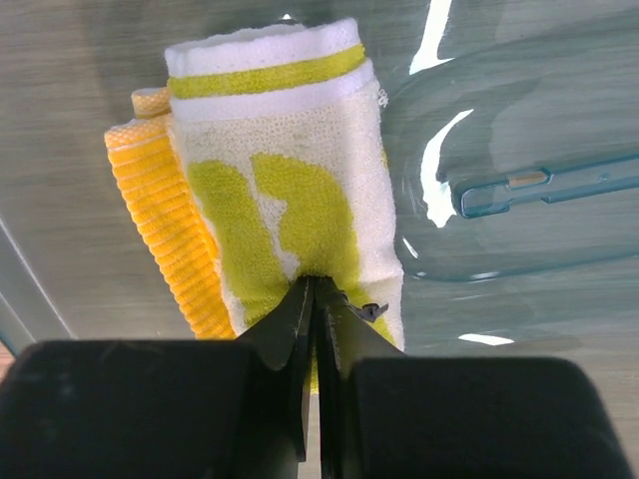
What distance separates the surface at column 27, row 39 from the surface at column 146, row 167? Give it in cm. 6.4 centimetres
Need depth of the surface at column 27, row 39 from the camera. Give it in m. 0.137 metres
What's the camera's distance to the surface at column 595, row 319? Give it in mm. 192 millimetres
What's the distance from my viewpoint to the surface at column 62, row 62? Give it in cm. 14.0 centimetres
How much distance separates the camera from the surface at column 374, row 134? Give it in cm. 12.2 centimetres
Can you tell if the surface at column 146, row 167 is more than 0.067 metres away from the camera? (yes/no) Yes
